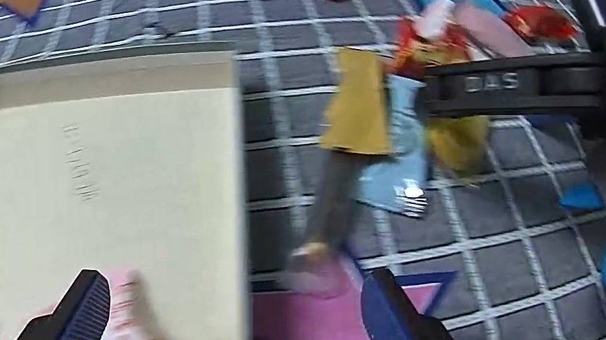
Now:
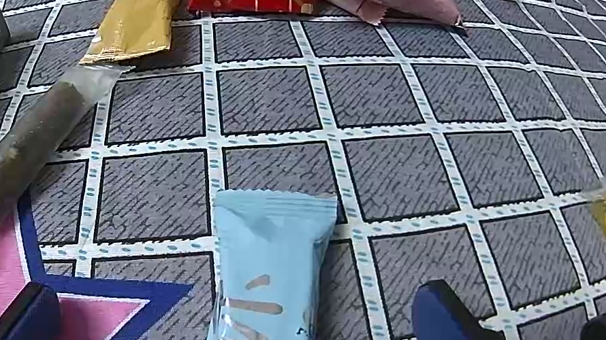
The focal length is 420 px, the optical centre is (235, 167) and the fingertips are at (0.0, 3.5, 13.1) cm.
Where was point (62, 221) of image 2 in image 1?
[370, 241]
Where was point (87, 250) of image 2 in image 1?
[394, 258]
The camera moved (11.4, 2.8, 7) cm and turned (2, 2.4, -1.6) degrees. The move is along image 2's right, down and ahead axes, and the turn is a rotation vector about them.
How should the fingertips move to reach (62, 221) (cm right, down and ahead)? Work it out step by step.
Match in image 1: (370, 241)
Lens distortion: too large to triangulate
Depth by eye ≈ 12.8 cm
Right of the camera ≈ -5.6 cm
Down from the camera ≈ 1.7 cm
From the fingertips = (right, down, depth) - fingertips = (-5.6, 1.7, 12.8) - (0.0, 3.5, 13.1) = (-5.6, -1.8, -0.3) cm
Is that point where the fingertips would close? no
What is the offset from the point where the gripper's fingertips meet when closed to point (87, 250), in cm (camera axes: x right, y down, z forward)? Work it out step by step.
Match in image 1: (394, 258)
Lens distortion: too large to triangulate
Depth by eye ≈ 12.1 cm
Right of the camera ≈ -4.5 cm
Down from the camera ≈ 2.5 cm
From the fingertips = (right, down, depth) - fingertips = (-4.5, 2.5, 12.1) - (0.0, 3.5, 13.1) = (-4.5, -1.0, -1.0) cm
Is that point where the fingertips would close? maybe
